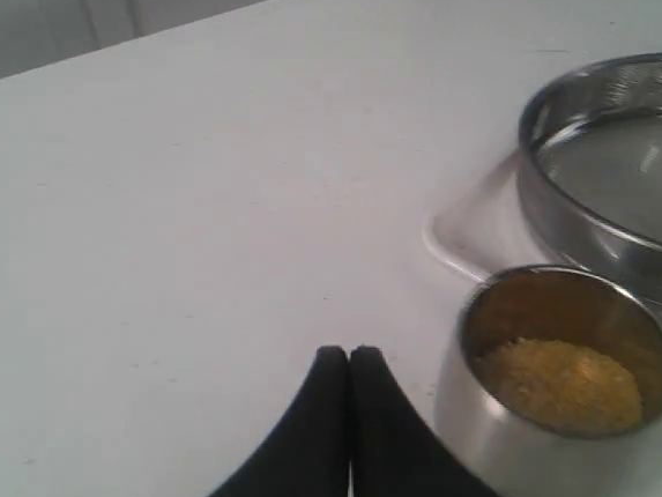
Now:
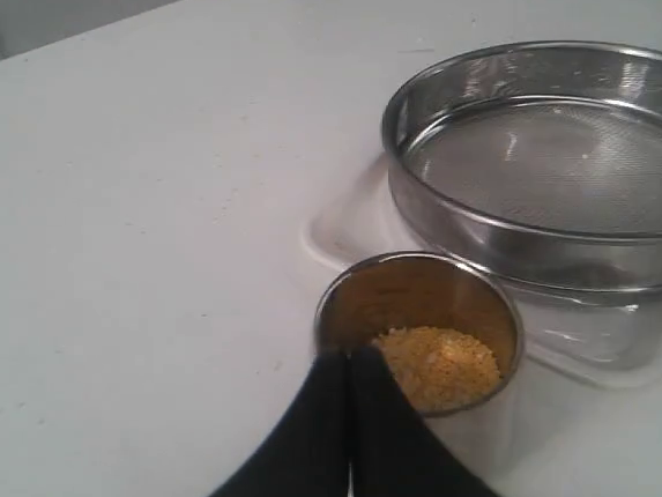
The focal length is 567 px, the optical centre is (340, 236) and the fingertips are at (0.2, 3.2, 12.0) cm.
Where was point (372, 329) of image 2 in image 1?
[500, 336]
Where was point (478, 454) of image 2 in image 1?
[613, 481]
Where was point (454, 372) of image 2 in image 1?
[590, 392]
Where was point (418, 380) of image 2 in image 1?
[550, 395]
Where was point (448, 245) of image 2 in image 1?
[580, 258]
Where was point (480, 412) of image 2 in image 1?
[628, 442]
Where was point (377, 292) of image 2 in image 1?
[515, 303]
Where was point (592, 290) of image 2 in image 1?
out of view
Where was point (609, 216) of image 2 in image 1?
out of view
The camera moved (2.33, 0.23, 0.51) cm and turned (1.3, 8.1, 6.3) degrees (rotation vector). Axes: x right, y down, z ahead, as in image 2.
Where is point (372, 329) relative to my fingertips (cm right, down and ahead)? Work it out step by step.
In image 1: (500, 336)
Lens distortion: small
Corrected for the turn = (500, 336) rotated by (-1.3, -8.1, -6.3) degrees = (427, 333)
Disparity in x = 427 − 372 = 55 px
Pixels from centre = 427 − 340 = 87 px
Depth = (focal length × move right − pixels from centre × move ahead) / disparity = (567 × 2.33 − 87 × 0.51) / 55 = (1321.11 − 44.37) / 55 = 1276.74 / 55 = 23.2 cm
Right of the camera = (x − centre x) × depth / focal length = (372 − 340) × 23.2 / 567 = 1.3 cm
Down from the camera = (y − centre y) × depth / focal length = (329 − 236) × 23.2 / 567 = 3.8 cm
From the fingertips = (right, down, depth) − fingertips = (1.3, 3.8, 23.2) − (0.2, 3.2, 12.0) = (1.1, 0.6, 11.2) cm
Between the fingers? no
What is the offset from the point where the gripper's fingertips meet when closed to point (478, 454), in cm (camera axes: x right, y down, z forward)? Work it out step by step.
In image 1: (613, 481)
Lens distortion: small
Corrected for the turn = (613, 481) rotated by (-1.3, -8.1, -6.3) degrees = (546, 456)
Disparity in x = 546 − 478 = 68 px
Pixels from centre = 546 − 340 = 206 px
Depth = (focal length × move right − pixels from centre × move ahead) / disparity = (567 × 2.33 − 206 × 0.51) / 68 = (1321.11 − 105.06) / 68 = 1216.05 / 68 = 17.9 cm
Right of the camera = (x − centre x) × depth / focal length = (478 − 340) × 17.9 / 567 = 4.4 cm
Down from the camera = (y − centre y) × depth / focal length = (454 − 236) × 17.9 / 567 = 6.9 cm
From the fingertips = (right, down, depth) − fingertips = (4.4, 6.9, 17.9) − (0.2, 3.2, 12.0) = (4.2, 3.7, 5.9) cm
Between the fingers? no
